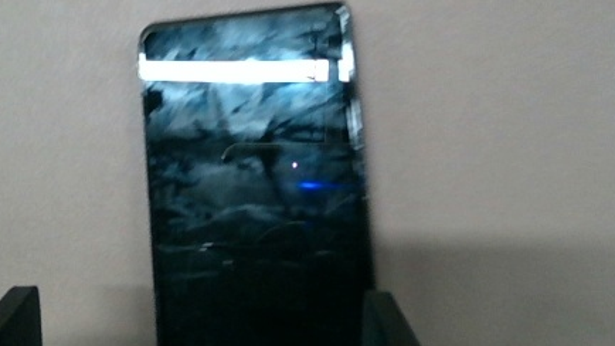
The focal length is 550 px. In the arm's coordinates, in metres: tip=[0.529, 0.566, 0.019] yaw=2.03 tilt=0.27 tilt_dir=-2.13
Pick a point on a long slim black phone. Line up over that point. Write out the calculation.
Long slim black phone: at (262, 250)
Spot straight below the gripper: (216, 292)
Error right in the image ≈ 0.016 m
Error up in the image ≈ 0.013 m
Image right, in the arm's axes = (cos(yaw), sin(yaw)) = (cos(2.03), sin(2.03)) = (-0.443, 0.896)
Image up, in the arm's axes = (-sin(yaw), cos(yaw)) = (-0.896, -0.443)
Move = error right × image right + error up × image up = 0.016 × (-0.443, 0.896) + 0.013 × (-0.896, -0.443) = (-0.019, 0.009) m
Target = tip + move = (0.529, 0.566) + (-0.019, 0.009) = (0.510, 0.575) m
Length of the move = √((-0.019)² + 0.009²) = 0.021 m
Lined up before moving (within 0.02 m)? 0.021 ≥ 0.02, so no
